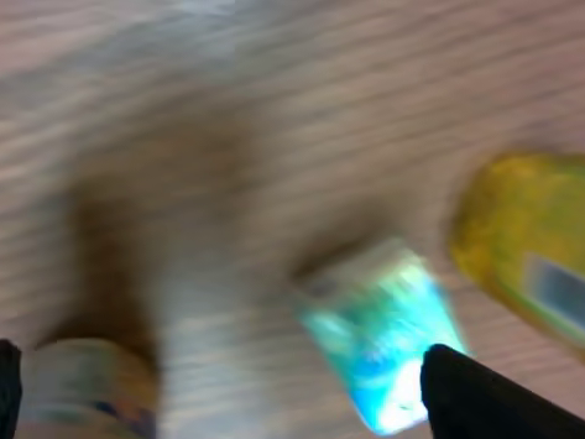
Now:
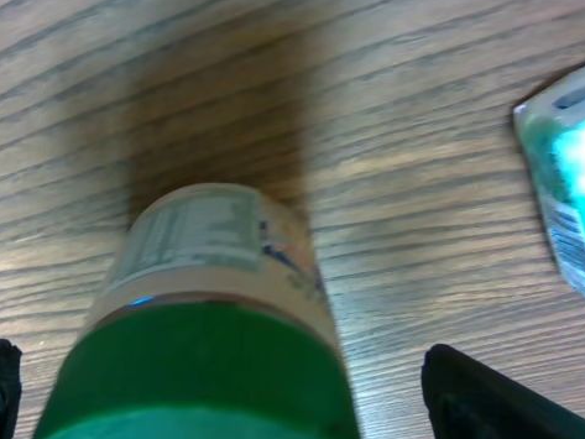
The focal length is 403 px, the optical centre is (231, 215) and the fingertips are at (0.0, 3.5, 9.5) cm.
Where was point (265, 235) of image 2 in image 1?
[100, 389]
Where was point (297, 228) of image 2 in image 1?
[143, 373]
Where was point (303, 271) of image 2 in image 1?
[124, 418]
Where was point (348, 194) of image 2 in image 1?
[202, 340]
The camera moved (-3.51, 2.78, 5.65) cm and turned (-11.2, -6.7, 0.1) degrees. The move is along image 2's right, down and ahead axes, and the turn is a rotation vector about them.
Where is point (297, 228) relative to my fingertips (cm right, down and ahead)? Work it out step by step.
Same point in image 1: (143, 373)
Lens distortion: small
Corrected for the turn = (143, 373) rotated by (11.2, 6.7, -0.1) degrees = (195, 286)
Parallax in x = 195 − 297 = -102 px
Pixels from centre = 195 − 231 = -36 px
Depth = (focal length × move right − pixels from centre × move ahead) ÷ parallax = (403 × (-3.51) − (-36) × 5.65) ÷ (-102) = (-1414.53 − (-203.4)) ÷ (-102) = -1211.13 ÷ (-102) = 11.9 cm
Right of the camera = (x − centre x) × depth ÷ focal length = (297 − 231) × 11.9 ÷ 403 = 1.9 cm
Down from the camera = (y − centre y) × depth ÷ focal length = (228 − 215) × 11.9 ÷ 403 = 0.4 cm
From the fingertips = (right, down, depth) − fingertips = (1.9, 0.4, 11.9) − (0.0, 3.5, 9.5) = (1.9, -3.1, 2.4) cm
Between the fingers? no
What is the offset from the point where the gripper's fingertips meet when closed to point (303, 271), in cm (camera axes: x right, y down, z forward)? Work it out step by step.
Same point in image 1: (124, 418)
Lens distortion: small
Corrected for the turn = (124, 418) rotated by (11.2, 6.7, -0.1) degrees = (179, 324)
Parallax in x = 179 − 303 = -124 px
Pixels from centre = 179 − 231 = -52 px
Depth = (focal length × move right − pixels from centre × move ahead) ÷ parallax = (403 × (-3.51) − (-52) × 5.65) ÷ (-124) = (-1414.53 − (-293.8)) ÷ (-124) = -1120.73 ÷ (-124) = 9.0 cm
Right of the camera = (x − centre x) × depth ÷ focal length = (303 − 231) × 9.0 ÷ 403 = 1.6 cm
Down from the camera = (y − centre y) × depth ÷ focal length = (271 − 215) × 9.0 ÷ 403 = 1.3 cm
From the fingertips = (right, down, depth) − fingertips = (1.6, 1.3, 9.0) − (0.0, 3.5, 9.5) = (1.6, -2.2, -0.5) cm
Between the fingers? no
